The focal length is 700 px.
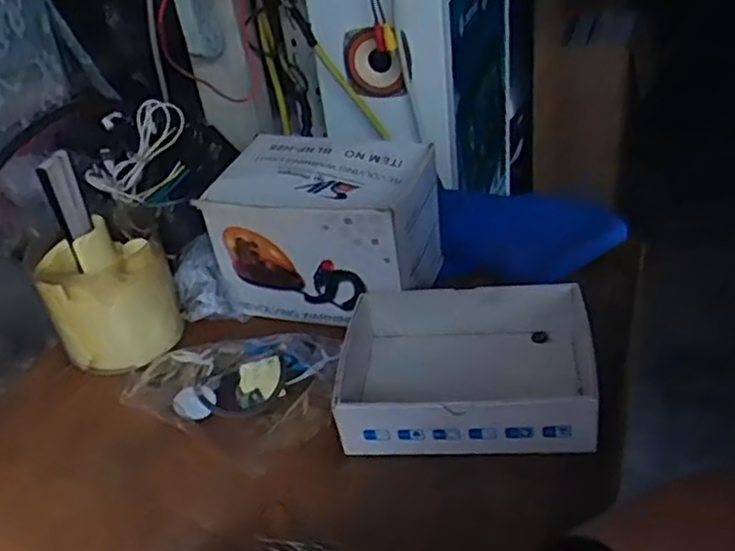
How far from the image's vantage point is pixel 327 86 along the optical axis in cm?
82.8

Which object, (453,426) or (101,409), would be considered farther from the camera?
(101,409)

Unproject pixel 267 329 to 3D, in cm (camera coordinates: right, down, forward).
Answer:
(-10.7, 5.7, 73.9)

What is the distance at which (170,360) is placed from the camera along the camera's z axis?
26.65 inches

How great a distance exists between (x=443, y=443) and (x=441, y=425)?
20 millimetres

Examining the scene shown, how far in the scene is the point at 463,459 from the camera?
55.1 centimetres

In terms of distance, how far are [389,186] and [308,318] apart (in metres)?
0.160

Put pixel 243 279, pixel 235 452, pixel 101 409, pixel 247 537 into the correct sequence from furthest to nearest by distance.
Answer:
1. pixel 243 279
2. pixel 101 409
3. pixel 235 452
4. pixel 247 537

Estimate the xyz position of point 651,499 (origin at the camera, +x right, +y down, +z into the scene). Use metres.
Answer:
(0.605, 0.476, 1.479)

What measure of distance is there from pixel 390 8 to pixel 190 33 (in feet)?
0.761

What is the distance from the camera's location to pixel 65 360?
69.8 cm

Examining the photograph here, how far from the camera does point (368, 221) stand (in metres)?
0.613

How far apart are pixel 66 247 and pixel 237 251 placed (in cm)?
16.9

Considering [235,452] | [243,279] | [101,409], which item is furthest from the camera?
[243,279]

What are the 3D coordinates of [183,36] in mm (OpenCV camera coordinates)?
(-208, -270, 787)

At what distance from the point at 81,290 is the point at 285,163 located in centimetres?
22.9

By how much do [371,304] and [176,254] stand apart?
23.5 cm

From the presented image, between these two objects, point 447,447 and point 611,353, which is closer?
point 447,447

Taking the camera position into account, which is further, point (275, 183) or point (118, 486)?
point (275, 183)

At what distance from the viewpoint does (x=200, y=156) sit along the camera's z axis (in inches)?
28.56

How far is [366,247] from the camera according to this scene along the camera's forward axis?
633mm

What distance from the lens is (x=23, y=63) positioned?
0.817 m

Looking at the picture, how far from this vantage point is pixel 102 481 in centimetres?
56.9
